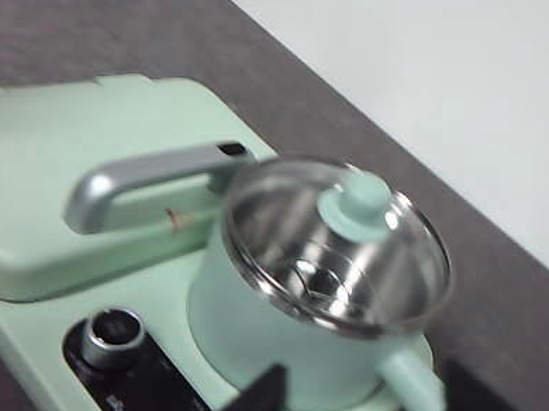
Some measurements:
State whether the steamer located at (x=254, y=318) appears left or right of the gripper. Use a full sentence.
Compared with the jaws, the steamer located at (x=254, y=318) is off to the left.
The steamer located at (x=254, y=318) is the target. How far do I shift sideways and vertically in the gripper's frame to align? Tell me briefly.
You'd move 6.3 cm left and 10.7 cm down.
